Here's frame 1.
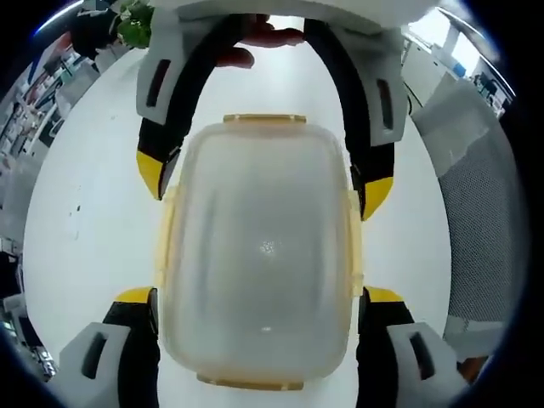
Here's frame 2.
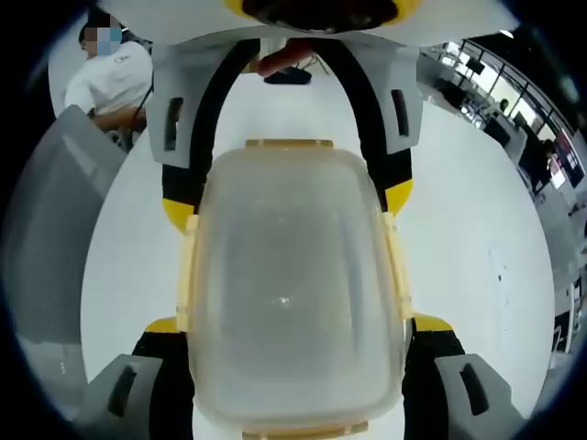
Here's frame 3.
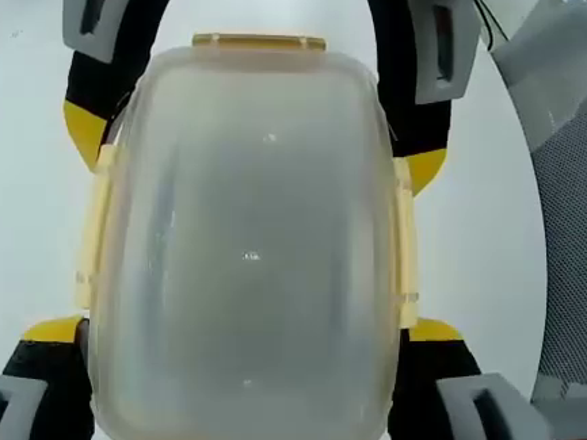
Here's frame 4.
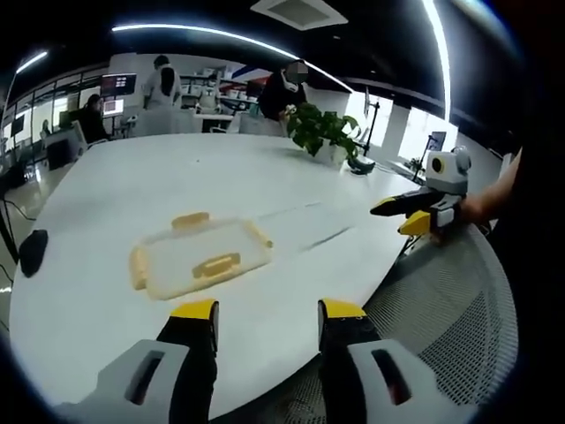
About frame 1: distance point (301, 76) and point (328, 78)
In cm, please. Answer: Around 5.2 cm, point to point.
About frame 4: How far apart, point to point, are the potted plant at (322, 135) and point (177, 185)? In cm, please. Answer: approx 66.3 cm
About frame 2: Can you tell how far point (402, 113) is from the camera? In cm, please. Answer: 6.6 cm from the camera.
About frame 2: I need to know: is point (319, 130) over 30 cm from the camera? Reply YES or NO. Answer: NO
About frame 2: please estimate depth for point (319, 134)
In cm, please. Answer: Looks like 24.8 cm.
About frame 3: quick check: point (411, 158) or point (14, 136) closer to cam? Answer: Point (411, 158) is nearer the lens.
